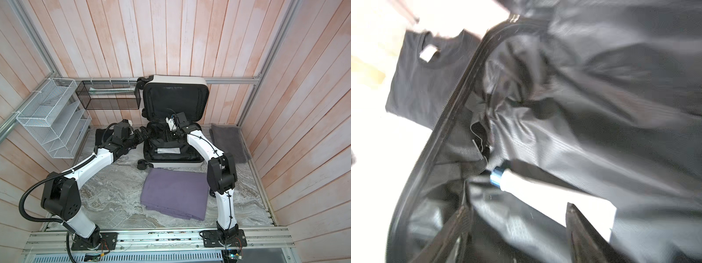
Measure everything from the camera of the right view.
How far is the blue cap at column 497, row 176 beyond where the jaws currently end, along the gripper axis (cm)?
Answer: 10.6 cm
Gripper needs to go left or right to reach the blue cap at column 497, row 176?
Answer: left
